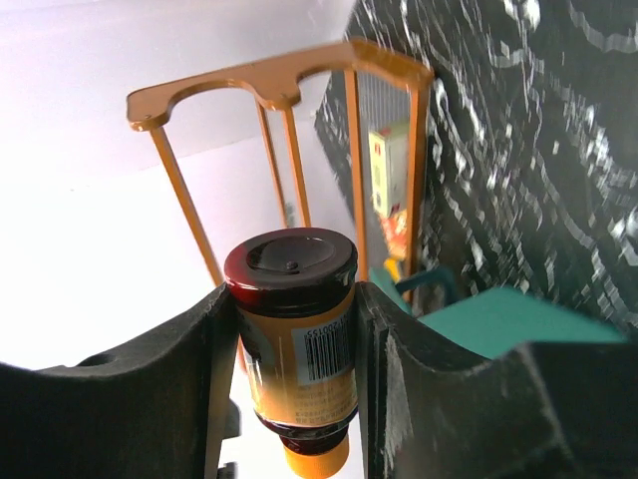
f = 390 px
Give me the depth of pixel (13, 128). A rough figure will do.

The camera is 56 cm from pixel (13, 128).

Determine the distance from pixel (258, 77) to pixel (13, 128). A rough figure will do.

Straight line: 39 cm.

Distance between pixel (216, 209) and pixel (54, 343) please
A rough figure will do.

Roughly 40 cm.

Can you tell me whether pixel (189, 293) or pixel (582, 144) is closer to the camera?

Pixel (582, 144) is nearer the lens.

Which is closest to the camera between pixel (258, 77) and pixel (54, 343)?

Closer: pixel (258, 77)

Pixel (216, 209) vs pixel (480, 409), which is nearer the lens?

I'd say pixel (480, 409).

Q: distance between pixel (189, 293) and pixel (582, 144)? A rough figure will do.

70 cm or so.

